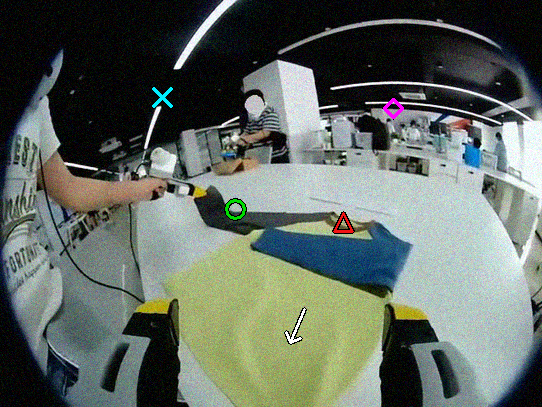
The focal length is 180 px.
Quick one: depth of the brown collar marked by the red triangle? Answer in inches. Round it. 17 in
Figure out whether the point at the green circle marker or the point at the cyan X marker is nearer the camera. The point at the green circle marker
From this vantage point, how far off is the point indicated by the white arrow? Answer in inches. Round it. 7 in
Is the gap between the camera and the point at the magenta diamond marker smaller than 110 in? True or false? False
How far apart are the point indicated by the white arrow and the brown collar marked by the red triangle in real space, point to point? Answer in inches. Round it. 12 in
